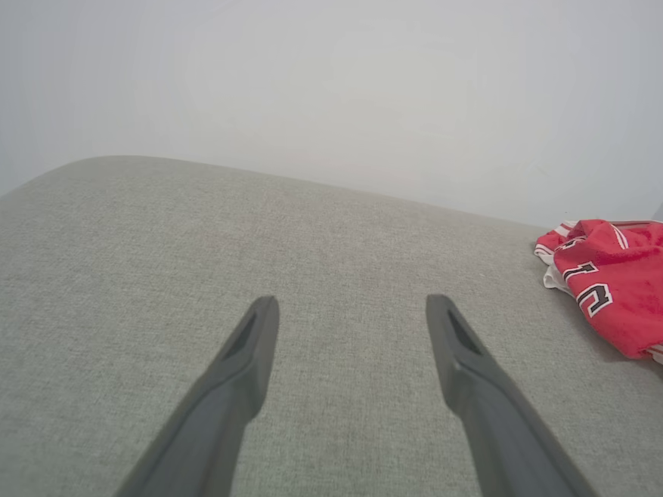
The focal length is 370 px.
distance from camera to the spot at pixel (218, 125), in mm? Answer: about 647 millimetres
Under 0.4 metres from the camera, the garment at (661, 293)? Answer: yes
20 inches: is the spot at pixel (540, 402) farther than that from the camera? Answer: no
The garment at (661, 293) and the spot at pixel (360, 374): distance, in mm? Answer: about 227 millimetres
